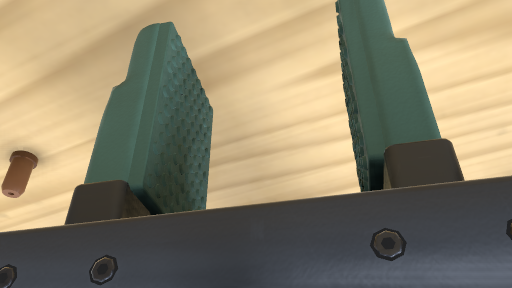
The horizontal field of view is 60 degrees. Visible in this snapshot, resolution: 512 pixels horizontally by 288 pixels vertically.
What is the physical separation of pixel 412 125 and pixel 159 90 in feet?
0.184

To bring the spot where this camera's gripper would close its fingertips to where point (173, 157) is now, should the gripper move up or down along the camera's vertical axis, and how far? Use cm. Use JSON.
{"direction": "down", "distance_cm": 2.8}

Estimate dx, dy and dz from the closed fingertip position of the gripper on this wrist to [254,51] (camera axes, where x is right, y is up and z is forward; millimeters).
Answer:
(-4, 16, 68)

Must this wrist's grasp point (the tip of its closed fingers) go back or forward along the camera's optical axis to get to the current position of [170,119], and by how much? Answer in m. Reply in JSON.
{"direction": "back", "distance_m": 0.022}

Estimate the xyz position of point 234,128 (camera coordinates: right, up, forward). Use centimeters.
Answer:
(-1.2, 0.8, 24.0)

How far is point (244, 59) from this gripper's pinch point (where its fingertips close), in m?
0.073

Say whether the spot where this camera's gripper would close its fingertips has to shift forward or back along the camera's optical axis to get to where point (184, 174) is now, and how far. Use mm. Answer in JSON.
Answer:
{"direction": "back", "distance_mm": 18}

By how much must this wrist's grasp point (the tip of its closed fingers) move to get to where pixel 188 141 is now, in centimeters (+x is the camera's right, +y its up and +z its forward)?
(-2.1, -2.4, -1.3)

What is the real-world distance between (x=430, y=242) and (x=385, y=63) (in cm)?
4.2

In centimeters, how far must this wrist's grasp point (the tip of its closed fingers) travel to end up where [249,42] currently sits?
6.7

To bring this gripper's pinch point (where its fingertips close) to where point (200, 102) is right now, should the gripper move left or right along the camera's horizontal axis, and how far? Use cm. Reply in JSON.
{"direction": "left", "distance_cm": 2.0}

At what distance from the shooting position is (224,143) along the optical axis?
25.1cm

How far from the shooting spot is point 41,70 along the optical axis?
0.206 m

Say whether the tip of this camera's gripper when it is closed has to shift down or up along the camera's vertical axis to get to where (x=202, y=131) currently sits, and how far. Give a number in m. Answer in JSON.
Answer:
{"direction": "down", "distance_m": 0.021}

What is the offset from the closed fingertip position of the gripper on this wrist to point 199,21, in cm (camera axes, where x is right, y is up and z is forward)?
(-2.6, 2.6, 5.5)

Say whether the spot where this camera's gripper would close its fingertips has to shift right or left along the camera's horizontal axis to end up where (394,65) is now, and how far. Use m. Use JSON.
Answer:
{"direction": "right", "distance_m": 0.025}

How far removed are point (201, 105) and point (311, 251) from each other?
79 millimetres

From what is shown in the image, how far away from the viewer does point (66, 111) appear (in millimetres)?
229

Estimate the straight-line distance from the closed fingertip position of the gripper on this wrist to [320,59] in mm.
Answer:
77

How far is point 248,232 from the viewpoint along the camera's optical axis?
68mm
